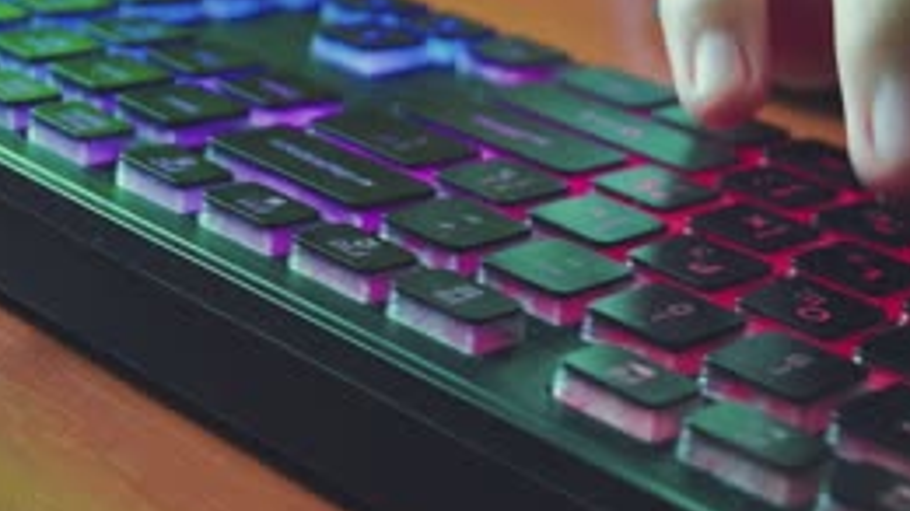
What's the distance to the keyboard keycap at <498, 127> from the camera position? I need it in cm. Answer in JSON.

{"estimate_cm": 35}

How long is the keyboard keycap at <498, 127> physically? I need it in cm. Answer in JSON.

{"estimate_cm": 4}

